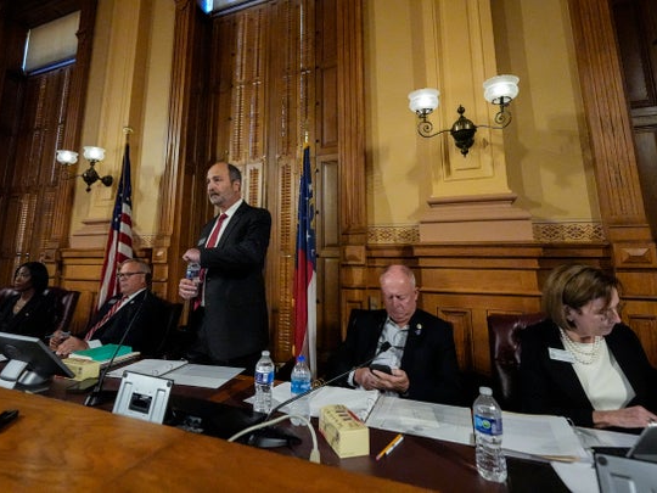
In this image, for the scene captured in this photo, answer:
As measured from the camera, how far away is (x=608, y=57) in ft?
7.88

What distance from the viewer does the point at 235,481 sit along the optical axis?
49 cm

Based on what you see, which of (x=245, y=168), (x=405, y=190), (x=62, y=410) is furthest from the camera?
(x=245, y=168)

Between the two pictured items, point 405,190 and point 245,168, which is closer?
point 405,190

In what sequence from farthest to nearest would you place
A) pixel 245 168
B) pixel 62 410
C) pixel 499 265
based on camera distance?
pixel 245 168
pixel 499 265
pixel 62 410

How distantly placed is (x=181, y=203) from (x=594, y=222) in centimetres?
358

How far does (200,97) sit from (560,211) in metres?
3.67

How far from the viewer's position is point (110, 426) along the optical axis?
0.65 meters

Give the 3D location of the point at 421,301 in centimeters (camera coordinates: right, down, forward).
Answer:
(69, 41, 248)

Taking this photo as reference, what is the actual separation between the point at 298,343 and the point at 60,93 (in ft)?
18.1

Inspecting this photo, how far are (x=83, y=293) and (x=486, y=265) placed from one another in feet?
13.4

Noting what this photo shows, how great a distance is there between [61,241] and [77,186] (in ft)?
2.30

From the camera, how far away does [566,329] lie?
144 centimetres

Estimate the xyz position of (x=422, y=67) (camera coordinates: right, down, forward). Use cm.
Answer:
(81, -154, 287)

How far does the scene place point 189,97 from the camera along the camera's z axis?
357 cm

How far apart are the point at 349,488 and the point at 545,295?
139 cm

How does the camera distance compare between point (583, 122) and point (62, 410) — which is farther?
point (583, 122)

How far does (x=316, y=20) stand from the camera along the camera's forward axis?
3.50m

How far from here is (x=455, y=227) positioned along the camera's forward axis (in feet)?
7.97

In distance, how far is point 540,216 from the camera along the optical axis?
8.17 ft

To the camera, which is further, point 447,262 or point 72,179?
point 72,179

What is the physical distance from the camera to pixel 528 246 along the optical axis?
88.9 inches

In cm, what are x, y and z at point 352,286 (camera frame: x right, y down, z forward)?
(19, 33, 271)
